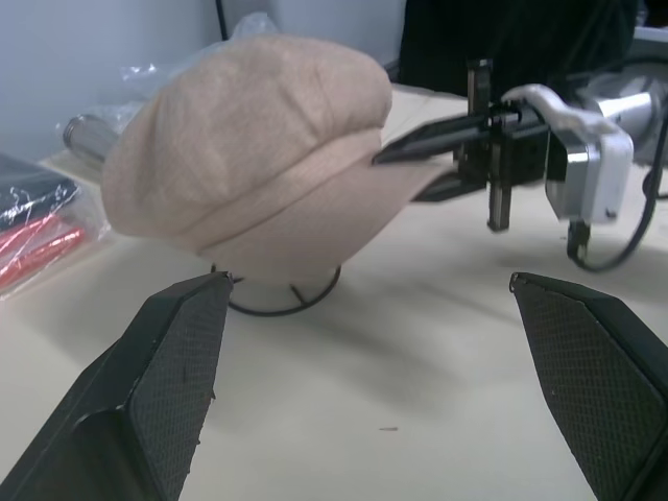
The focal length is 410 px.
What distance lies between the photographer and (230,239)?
0.797ft

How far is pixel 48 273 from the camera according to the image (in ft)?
1.31

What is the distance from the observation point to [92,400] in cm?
5.6

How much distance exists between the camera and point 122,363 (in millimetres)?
61

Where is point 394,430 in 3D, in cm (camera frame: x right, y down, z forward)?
(3.9, 11.7, 26.8)

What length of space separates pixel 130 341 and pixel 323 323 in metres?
0.28

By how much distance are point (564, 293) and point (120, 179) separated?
0.25 metres

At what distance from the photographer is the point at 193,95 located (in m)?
0.22

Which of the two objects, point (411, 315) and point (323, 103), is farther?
point (411, 315)

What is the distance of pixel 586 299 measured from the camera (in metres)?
0.07

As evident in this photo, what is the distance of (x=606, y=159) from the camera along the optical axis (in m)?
0.20

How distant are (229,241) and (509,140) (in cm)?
16.9

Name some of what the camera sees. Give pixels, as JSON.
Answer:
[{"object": "black wire hat stand", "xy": [283, 303]}]

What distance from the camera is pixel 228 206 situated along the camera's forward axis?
0.758 ft

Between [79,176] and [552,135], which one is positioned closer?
[552,135]

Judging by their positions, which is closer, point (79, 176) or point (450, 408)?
point (450, 408)

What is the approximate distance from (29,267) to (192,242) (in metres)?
0.27

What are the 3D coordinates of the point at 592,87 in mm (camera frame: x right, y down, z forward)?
(165, -106, 260)
